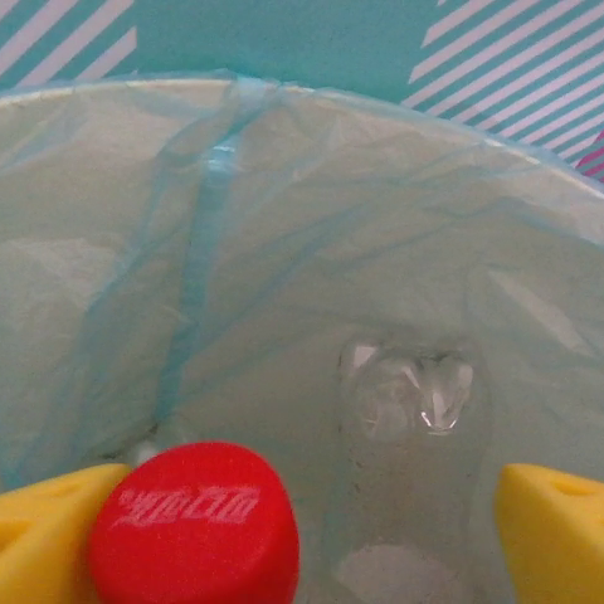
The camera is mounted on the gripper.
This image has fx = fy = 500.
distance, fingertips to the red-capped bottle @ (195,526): 0.029m
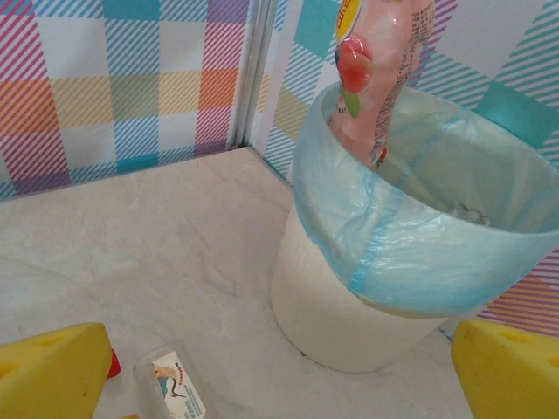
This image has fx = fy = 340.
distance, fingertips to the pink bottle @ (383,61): 0.228m
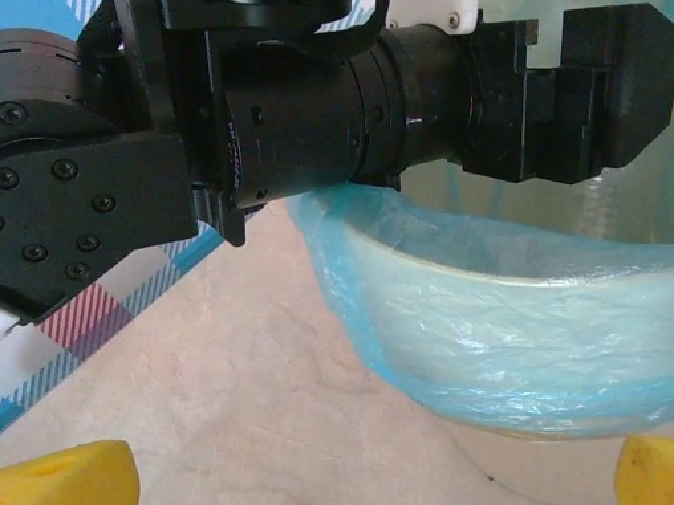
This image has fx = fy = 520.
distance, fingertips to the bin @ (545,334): 0.102m
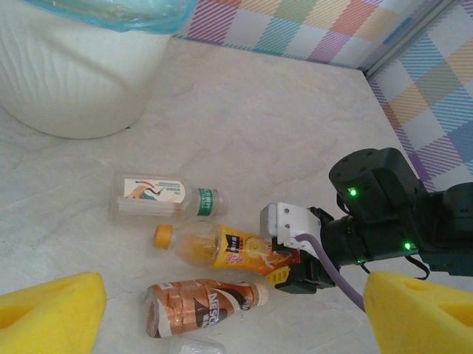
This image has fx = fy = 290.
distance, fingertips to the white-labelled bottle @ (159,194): 0.292m
